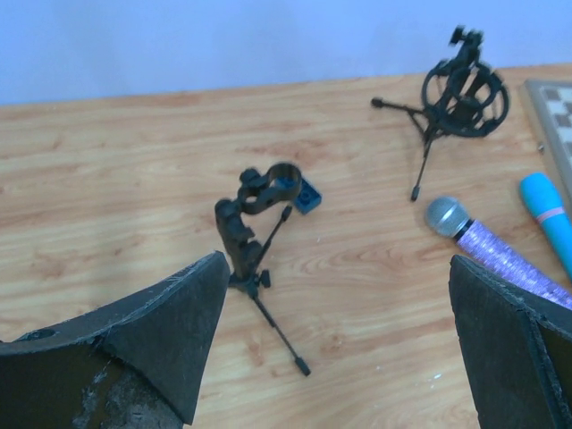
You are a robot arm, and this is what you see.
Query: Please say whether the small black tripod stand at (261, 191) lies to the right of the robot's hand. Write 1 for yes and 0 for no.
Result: 0
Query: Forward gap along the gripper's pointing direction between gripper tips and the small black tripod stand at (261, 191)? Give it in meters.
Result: 0.130m.
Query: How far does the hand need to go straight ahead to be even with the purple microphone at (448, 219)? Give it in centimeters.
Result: 23.4cm.
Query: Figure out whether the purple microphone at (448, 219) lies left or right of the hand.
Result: Right.
